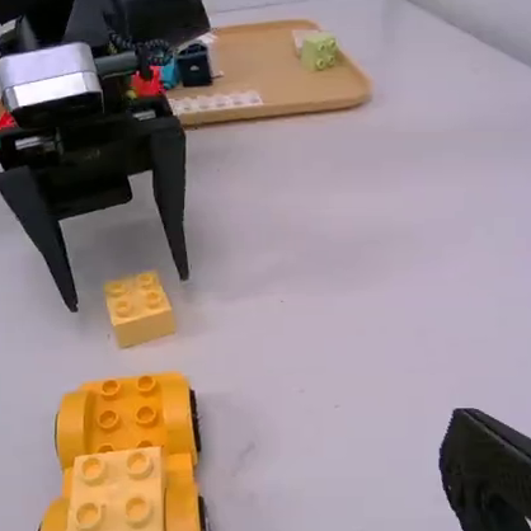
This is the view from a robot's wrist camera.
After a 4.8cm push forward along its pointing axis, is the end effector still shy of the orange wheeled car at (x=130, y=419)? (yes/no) yes
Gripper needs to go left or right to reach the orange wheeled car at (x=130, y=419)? left
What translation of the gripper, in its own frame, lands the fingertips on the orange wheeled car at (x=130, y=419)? left by 3.3cm, down by 8.1cm, forward by 8.9cm
